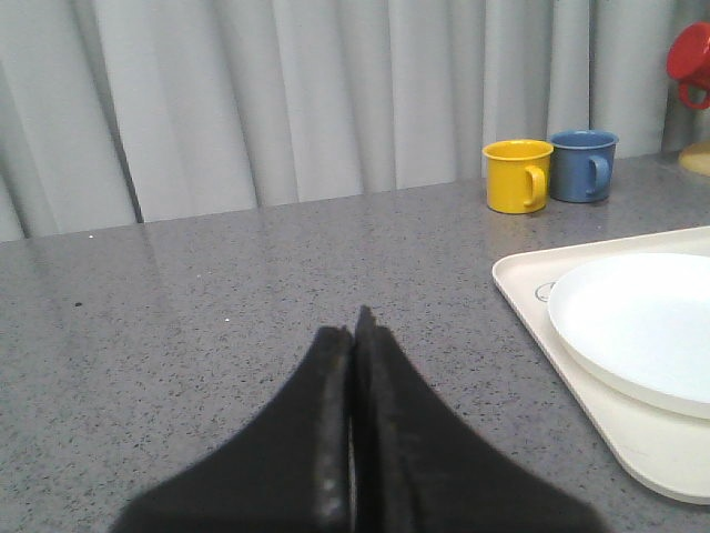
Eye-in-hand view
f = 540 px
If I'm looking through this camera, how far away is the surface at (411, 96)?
27.7 inches

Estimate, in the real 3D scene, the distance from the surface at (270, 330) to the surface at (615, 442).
10.6 inches

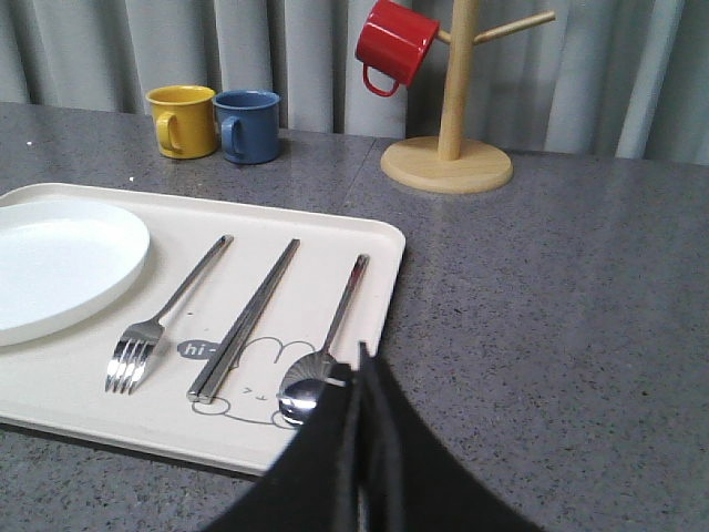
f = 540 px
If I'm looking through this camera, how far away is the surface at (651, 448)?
11.6 inches

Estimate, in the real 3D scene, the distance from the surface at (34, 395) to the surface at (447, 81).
18.5 inches

